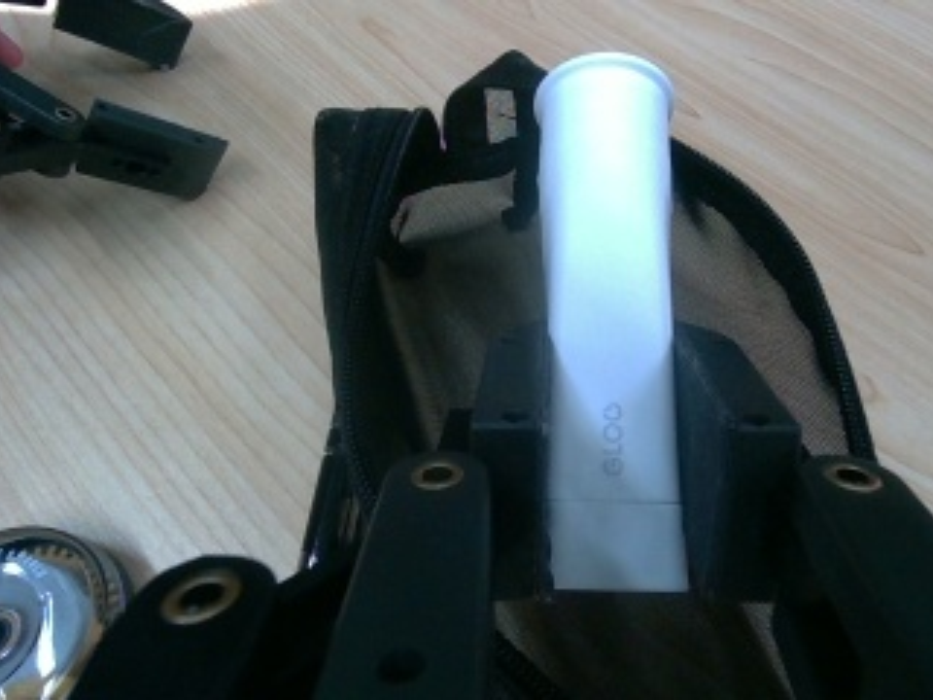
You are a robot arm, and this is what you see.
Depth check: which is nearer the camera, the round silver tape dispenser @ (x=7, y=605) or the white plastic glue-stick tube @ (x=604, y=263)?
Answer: white plastic glue-stick tube
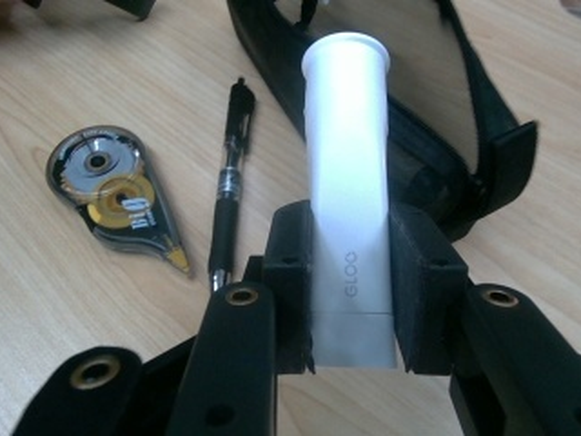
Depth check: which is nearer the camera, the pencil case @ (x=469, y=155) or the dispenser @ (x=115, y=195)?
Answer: pencil case
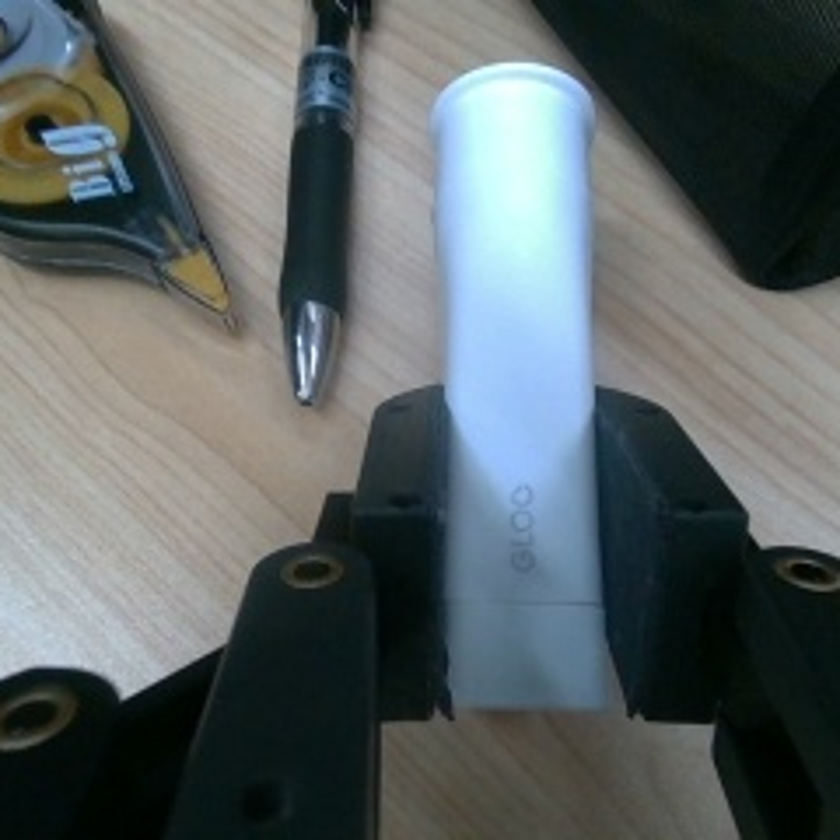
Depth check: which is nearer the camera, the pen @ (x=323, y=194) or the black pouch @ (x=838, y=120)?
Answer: black pouch
